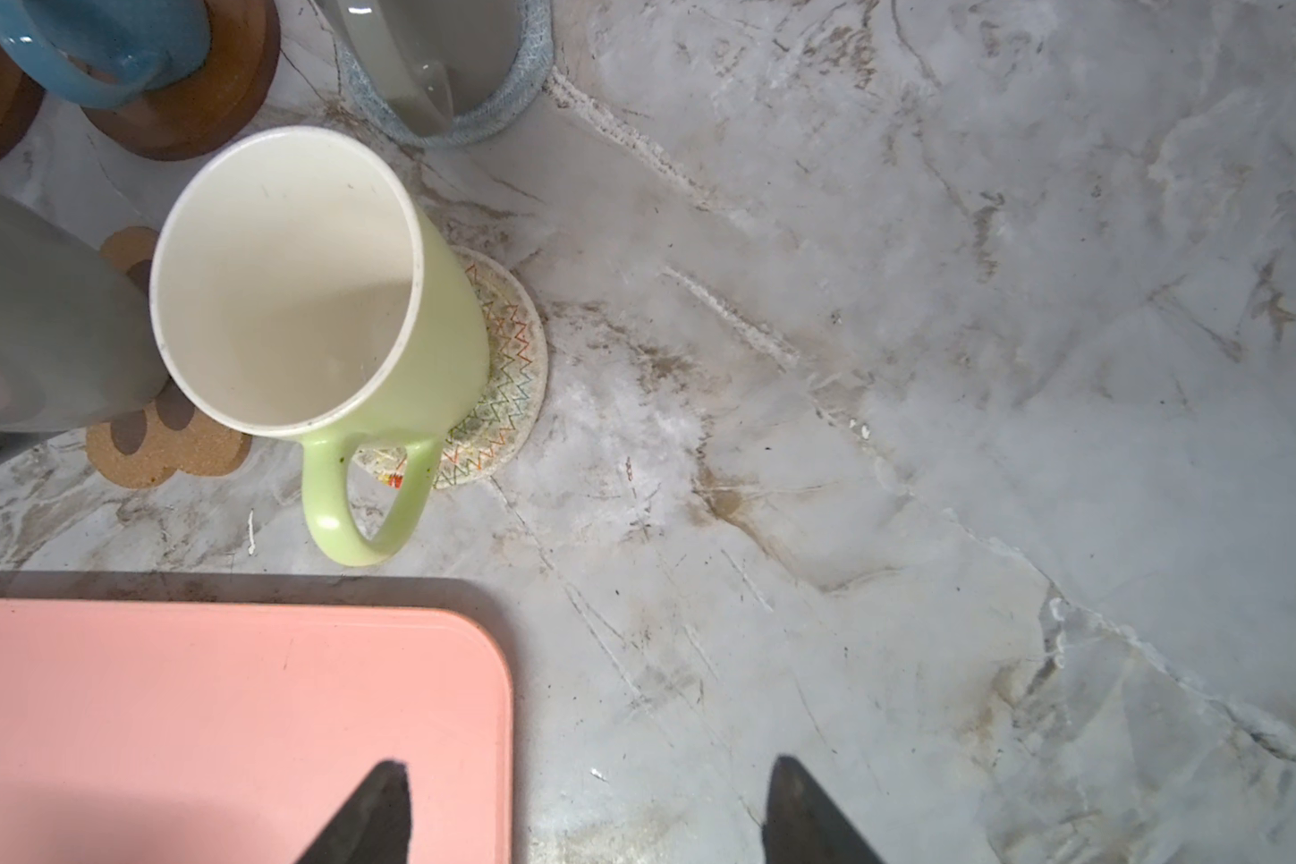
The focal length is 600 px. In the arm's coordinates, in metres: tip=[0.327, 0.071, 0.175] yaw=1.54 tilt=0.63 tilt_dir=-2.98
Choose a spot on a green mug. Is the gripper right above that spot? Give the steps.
Green mug: at (281, 216)
Where the gripper would land: (643, 640)
Error right in the image ≈ -0.112 m
Error up in the image ≈ 0.135 m
Image right, in the arm's axes = (cos(yaw), sin(yaw)) = (cos(1.54), sin(1.54)) = (0.031, 1.000)
Image up, in the arm's axes = (-sin(yaw), cos(yaw)) = (-1.000, 0.031)
Move = error right * image right + error up * image up = -0.112 * (0.031, 1.000) + 0.135 * (-1.000, 0.031) = (-0.138, -0.108) m
New position = tip + move = (0.327, 0.071) + (-0.138, -0.108) = (0.189, -0.037) m
Distance to move = sqrt((-0.138)^2 + (-0.108)^2) = 0.175 m
Lined up (within 0.02 m)? 0.175 >= 0.02, so no
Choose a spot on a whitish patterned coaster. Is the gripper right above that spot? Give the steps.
Whitish patterned coaster: at (489, 436)
Where the gripper would land: (643, 640)
Error right in the image ≈ -0.065 m
Error up in the image ≈ 0.080 m
Image right, in the arm's axes = (cos(yaw), sin(yaw)) = (cos(1.54), sin(1.54)) = (0.031, 1.000)
Image up, in the arm's axes = (-sin(yaw), cos(yaw)) = (-1.000, 0.031)
Move = error right * image right + error up * image up = -0.065 * (0.031, 1.000) + 0.080 * (-1.000, 0.031) = (-0.082, -0.063) m
New position = tip + move = (0.327, 0.071) + (-0.082, -0.063) = (0.245, 0.008) m
Distance to move = sqrt((-0.082)^2 + (-0.063)^2) = 0.103 m
Lined up (within 0.02 m)? 0.103 >= 0.02, so no
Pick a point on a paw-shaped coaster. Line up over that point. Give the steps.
Paw-shaped coaster: at (167, 440)
Where the gripper would land: (643, 640)
Error right in the image ≈ -0.221 m
Error up in the image ≈ 0.080 m
Image right, in the arm's axes = (cos(yaw), sin(yaw)) = (cos(1.54), sin(1.54)) = (0.031, 1.000)
Image up, in the arm's axes = (-sin(yaw), cos(yaw)) = (-1.000, 0.031)
Move = error right * image right + error up * image up = -0.221 * (0.031, 1.000) + 0.080 * (-1.000, 0.031) = (-0.087, -0.219) m
New position = tip + move = (0.327, 0.071) + (-0.087, -0.219) = (0.240, -0.148) m
Distance to move = sqrt((-0.087)^2 + (-0.219)^2) = 0.236 m
Lined up already (within 0.02 m)? 0.236 >= 0.02, so no
